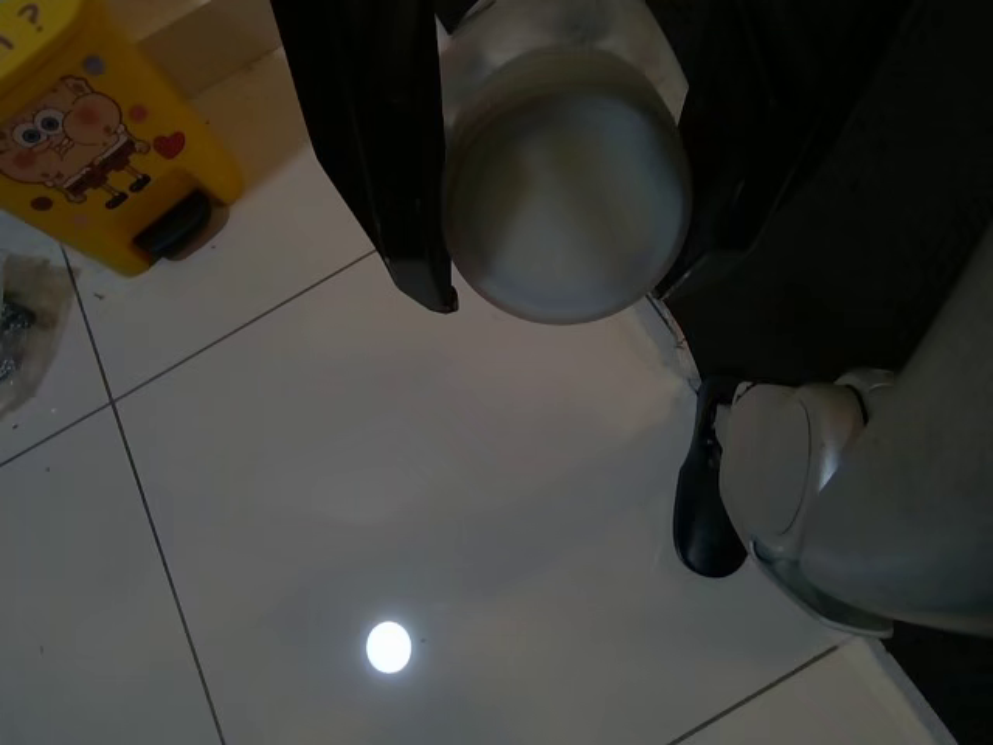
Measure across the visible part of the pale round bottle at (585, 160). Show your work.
Real size ≈ 3.3 cm
Edges: (446, 163), (686, 159)
Apparent size = √((686 − 446)² + (163 − 159)²) = 240 px
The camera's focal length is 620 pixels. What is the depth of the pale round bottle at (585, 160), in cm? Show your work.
Depth = focal length × real size / apparent size = 620 × 3.3 / 240 = 8.5 cm
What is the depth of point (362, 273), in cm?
65.3
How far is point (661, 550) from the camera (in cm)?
56.2
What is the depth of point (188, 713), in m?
0.597
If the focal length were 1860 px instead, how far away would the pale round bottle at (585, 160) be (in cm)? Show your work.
Depth = focal length × real size / apparent size = 1860 × 3.3 / 240 = 25.6 cm
